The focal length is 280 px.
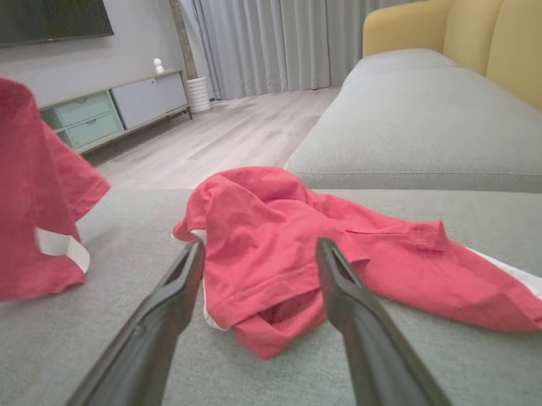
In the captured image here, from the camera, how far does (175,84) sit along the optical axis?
2.779 metres

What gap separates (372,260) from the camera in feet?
0.716

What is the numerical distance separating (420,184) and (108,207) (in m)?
0.537

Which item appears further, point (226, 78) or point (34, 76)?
point (226, 78)

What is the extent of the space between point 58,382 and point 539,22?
4.157ft

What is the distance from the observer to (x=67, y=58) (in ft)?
6.980

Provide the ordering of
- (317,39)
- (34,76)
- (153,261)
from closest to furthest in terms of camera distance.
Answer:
(153,261)
(34,76)
(317,39)

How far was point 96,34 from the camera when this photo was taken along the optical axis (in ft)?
7.410

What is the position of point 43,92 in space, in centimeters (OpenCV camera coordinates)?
(-166.5, -81.4, 197.3)

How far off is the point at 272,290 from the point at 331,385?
6.7cm

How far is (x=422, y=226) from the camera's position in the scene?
0.743 ft

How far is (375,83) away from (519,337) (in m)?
1.109

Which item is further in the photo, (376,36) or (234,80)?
(234,80)

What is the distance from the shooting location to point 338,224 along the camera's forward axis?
250 millimetres

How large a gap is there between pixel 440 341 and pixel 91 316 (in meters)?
0.279

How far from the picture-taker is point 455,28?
182.7cm

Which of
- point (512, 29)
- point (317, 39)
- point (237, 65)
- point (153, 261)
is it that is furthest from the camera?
point (237, 65)

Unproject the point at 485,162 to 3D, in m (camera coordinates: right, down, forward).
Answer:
(0.351, -0.066, 0.472)

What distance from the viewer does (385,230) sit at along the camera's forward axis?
0.237 m

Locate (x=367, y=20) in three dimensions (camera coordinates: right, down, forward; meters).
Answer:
(0.790, -1.500, 2.407)

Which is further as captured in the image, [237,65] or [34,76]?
[237,65]

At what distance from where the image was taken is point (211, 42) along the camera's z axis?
363.3cm

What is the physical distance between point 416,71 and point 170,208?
1219 mm
